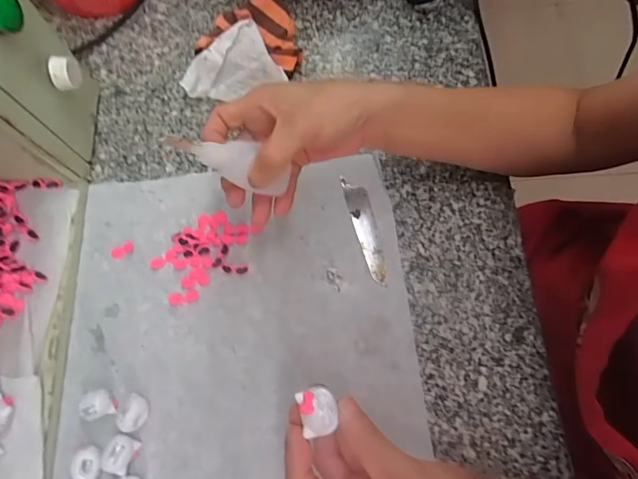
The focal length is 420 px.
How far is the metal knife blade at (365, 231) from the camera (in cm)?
37.9
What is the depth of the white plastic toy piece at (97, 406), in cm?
32.7
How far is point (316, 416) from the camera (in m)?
0.231
